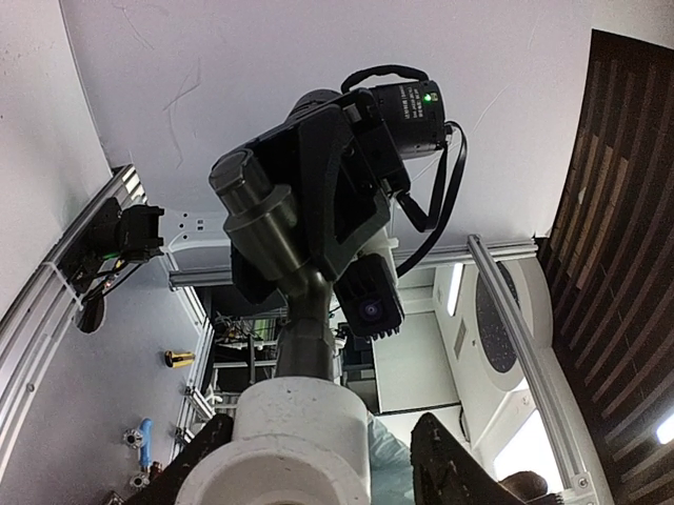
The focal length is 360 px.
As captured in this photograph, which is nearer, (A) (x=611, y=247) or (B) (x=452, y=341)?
(A) (x=611, y=247)

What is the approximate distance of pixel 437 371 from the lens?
518.8cm

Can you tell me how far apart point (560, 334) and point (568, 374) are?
0.317 meters

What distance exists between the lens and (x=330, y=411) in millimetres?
80

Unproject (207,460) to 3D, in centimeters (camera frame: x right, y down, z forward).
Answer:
(-2.5, 4.4, 6.2)

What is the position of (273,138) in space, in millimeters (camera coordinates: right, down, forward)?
(-26, -52, 166)

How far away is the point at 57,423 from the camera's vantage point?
0.373 metres

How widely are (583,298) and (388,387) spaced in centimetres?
376.5

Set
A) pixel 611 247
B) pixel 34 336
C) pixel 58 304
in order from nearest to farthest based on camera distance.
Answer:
pixel 34 336 → pixel 58 304 → pixel 611 247

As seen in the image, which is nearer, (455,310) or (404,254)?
(404,254)

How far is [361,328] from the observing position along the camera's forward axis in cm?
22.2

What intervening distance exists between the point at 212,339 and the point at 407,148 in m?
0.964

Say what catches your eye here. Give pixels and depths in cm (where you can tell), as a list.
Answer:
- fitting (300,436)
- black faucet (282,258): 12.2 cm

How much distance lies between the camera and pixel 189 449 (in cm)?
7.0

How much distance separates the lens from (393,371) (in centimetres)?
534.9

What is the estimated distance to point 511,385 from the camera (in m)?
2.815

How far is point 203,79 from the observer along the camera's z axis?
555 mm

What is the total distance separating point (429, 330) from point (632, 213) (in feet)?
14.873
